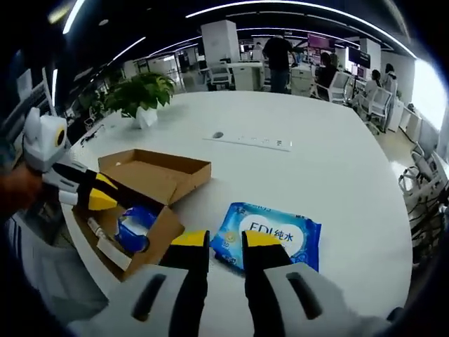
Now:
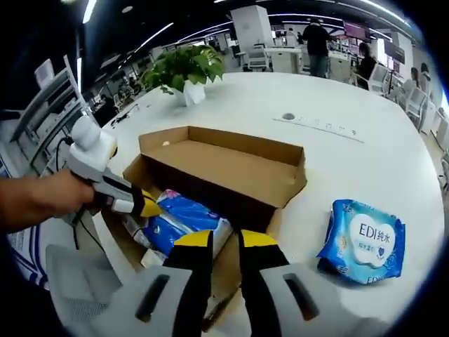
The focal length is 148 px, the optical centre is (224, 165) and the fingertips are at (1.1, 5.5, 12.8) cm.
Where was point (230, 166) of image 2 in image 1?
[153, 179]
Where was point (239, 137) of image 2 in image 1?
[167, 157]
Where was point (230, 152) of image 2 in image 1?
[161, 168]
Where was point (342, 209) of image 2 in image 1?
[233, 210]
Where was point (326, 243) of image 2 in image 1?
[217, 236]
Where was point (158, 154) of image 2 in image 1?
[110, 172]
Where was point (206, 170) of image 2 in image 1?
[136, 182]
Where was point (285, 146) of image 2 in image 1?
[196, 161]
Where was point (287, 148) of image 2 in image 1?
[197, 163]
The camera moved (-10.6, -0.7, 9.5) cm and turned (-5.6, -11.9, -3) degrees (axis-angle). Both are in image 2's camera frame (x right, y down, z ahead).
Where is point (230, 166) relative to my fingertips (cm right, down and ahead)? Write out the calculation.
Match in image 1: (153, 179)
Lens distortion: too large to triangulate
Depth by eye ~ 24.4 cm
Right of the camera ~ 0.9 cm
Down from the camera ~ 0.0 cm
Offset = (right, down, depth) - fingertips = (0.9, 0.0, 24.4) - (1.1, 5.5, 12.8) = (-0.2, -5.5, 11.6) cm
Between the fingers? no
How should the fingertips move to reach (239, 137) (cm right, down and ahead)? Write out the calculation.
Match in image 1: (167, 157)
Lens distortion: too large to triangulate
Depth by eye ~ 31.5 cm
Right of the camera = (x - centre x) * depth / focal length = (239 - 224) * 31.5 / 148 = 3.2 cm
Down from the camera = (y - centre y) * depth / focal length = (137 - 165) * 31.5 / 148 = -6.0 cm
Offset = (right, down, depth) - fingertips = (3.2, -6.0, 31.5) - (1.1, 5.5, 12.8) = (2.1, -11.5, 18.7) cm
Between the fingers? no
